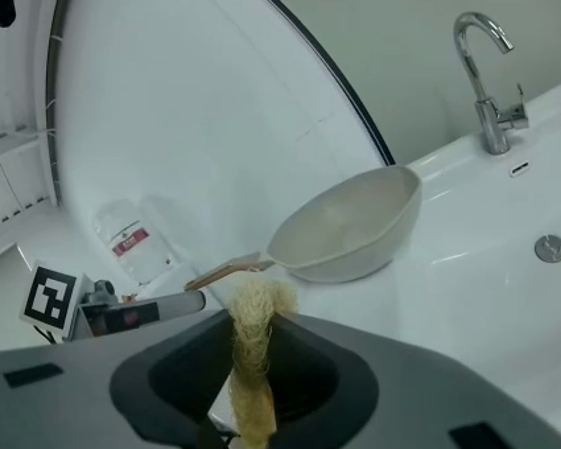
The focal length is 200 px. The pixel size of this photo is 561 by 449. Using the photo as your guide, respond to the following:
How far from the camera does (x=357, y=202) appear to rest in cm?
46.8

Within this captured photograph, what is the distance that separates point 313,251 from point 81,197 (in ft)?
7.334

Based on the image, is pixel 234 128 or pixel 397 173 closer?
pixel 397 173

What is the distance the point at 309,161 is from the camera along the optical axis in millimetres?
512

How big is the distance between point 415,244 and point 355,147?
25.8 cm

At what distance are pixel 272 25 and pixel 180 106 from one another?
392 mm

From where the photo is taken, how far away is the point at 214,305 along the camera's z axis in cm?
102.8

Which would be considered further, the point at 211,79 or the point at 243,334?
the point at 211,79

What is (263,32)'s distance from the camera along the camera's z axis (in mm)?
362

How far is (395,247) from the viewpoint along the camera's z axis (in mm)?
274

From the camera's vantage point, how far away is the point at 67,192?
59.94 inches

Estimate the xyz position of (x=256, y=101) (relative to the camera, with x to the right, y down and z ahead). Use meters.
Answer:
(-0.056, -0.327, 0.469)

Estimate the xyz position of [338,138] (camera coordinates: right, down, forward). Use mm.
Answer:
(143, -204, 451)

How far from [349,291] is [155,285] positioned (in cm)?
87.4

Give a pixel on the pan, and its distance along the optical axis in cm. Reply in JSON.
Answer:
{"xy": [347, 223], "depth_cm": 47.3}

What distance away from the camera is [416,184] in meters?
0.290

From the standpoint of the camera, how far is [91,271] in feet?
6.205

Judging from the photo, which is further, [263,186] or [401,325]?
[263,186]
